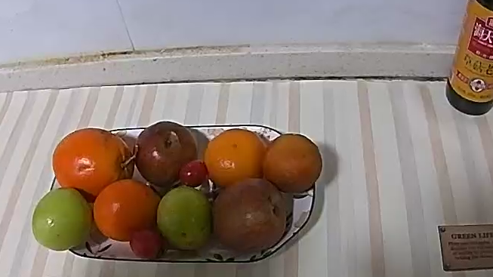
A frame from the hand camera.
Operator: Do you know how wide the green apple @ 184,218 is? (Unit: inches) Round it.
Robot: 2
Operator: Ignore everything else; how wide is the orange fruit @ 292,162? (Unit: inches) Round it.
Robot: 2
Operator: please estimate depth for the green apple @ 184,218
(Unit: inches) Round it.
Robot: 16
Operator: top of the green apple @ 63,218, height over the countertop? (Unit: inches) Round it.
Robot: 3
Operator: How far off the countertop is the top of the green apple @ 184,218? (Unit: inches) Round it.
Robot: 2
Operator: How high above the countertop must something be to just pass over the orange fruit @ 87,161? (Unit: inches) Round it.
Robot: 3
